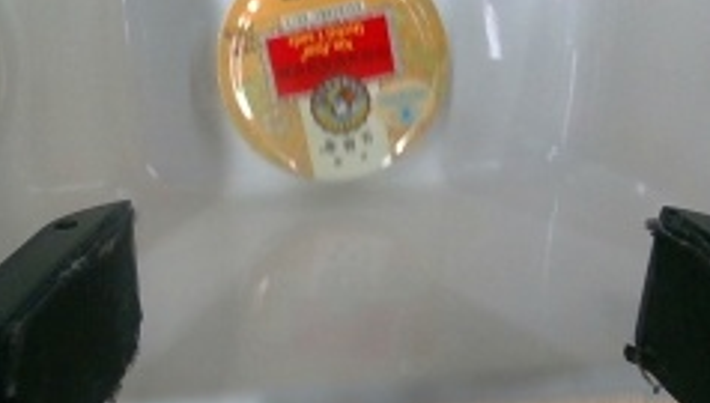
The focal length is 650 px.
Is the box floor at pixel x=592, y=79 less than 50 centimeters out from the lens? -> Yes.
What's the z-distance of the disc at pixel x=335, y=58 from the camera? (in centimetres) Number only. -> 20.3
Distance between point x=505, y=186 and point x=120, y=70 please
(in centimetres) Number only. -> 13.7
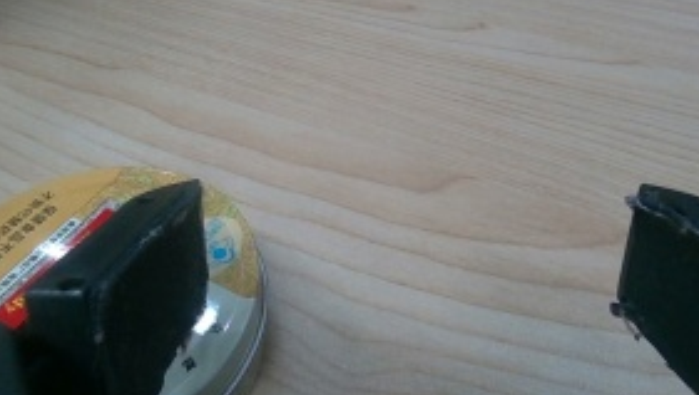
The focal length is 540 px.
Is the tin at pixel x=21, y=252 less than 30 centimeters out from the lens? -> Yes.
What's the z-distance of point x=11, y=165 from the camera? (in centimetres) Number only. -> 16.7
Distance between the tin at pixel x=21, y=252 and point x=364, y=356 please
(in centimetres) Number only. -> 8.0
